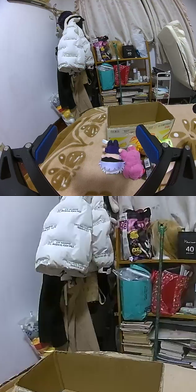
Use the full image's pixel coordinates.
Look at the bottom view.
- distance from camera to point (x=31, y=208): 130.7 cm
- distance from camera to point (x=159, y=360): 109.6 cm
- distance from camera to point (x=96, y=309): 130.6 cm
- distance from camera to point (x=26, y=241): 130.0 cm
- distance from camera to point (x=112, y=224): 115.2 cm
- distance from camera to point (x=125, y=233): 111.0 cm
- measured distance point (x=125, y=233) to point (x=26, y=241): 70.5 cm
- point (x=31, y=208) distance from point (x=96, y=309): 93.0 cm
